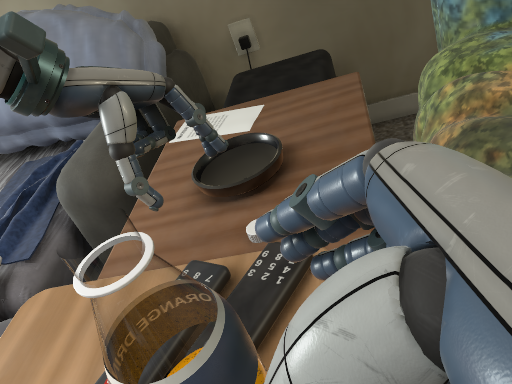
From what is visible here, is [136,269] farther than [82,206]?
No

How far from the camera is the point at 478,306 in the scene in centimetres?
6.6

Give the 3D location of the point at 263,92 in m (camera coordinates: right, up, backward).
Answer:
(0.024, 0.321, -1.435)

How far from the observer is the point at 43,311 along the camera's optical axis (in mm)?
467

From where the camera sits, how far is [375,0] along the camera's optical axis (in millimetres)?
1567

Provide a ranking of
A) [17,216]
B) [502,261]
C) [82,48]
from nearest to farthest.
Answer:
[502,261] < [17,216] < [82,48]

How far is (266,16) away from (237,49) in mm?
166

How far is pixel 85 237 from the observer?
1118 mm

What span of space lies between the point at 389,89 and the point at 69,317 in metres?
1.585

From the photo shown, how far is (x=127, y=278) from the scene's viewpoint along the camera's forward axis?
162mm

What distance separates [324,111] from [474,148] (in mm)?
440

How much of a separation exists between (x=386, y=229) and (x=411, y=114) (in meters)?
1.826

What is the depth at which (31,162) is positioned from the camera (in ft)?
4.908

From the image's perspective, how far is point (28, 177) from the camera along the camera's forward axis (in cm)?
130.8

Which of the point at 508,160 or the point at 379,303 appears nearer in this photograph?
the point at 379,303

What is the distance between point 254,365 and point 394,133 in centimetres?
164.8

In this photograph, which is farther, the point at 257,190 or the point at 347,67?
the point at 347,67

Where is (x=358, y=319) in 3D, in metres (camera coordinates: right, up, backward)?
(0.018, -0.023, -0.080)

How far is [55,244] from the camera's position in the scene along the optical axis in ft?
3.536

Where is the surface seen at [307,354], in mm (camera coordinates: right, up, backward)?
(10, -31, -86)

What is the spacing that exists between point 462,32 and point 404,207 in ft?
2.265

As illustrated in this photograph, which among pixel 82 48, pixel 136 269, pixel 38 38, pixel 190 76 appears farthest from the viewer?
pixel 190 76

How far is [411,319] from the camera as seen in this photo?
0.253ft
